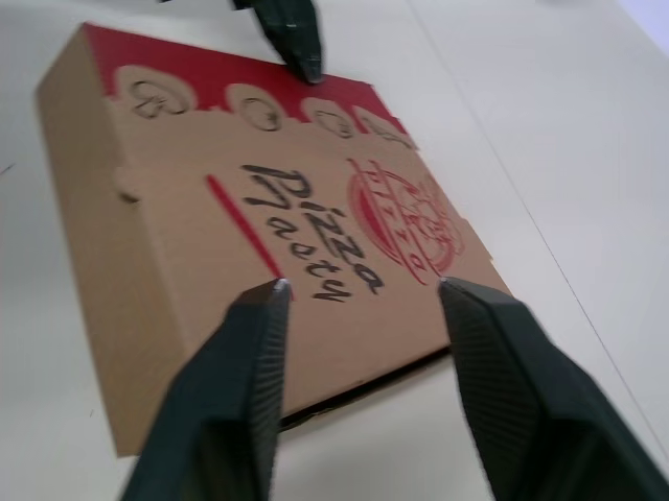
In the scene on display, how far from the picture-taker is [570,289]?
296 millimetres

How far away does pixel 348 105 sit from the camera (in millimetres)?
250

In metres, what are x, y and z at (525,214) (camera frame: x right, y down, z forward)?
(0.152, -0.030, 0.322)

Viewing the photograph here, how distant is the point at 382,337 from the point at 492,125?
0.281 metres

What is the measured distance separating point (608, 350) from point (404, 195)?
18.8 centimetres

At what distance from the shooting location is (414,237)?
21.5 centimetres

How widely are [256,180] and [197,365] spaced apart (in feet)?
0.379

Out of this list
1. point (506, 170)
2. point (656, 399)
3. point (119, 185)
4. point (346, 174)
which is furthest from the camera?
point (506, 170)

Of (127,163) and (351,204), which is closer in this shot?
(127,163)

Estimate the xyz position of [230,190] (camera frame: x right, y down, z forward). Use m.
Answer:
(-0.040, -0.024, 0.159)

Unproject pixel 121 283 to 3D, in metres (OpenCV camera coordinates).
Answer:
(-0.070, 0.010, 0.136)

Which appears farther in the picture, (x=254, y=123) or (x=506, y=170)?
(x=506, y=170)

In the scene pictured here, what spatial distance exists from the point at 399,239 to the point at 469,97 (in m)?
0.238

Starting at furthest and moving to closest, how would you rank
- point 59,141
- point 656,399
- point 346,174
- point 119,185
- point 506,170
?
point 506,170, point 656,399, point 346,174, point 59,141, point 119,185

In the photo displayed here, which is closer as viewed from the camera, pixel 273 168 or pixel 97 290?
pixel 97 290

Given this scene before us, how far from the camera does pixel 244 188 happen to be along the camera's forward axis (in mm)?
164

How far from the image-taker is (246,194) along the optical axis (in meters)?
0.163

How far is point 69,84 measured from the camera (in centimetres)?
16.7

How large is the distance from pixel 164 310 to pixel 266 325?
6.2 centimetres

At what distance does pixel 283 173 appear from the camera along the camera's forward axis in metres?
0.183

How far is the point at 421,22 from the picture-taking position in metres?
0.415

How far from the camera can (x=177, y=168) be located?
15.1 cm
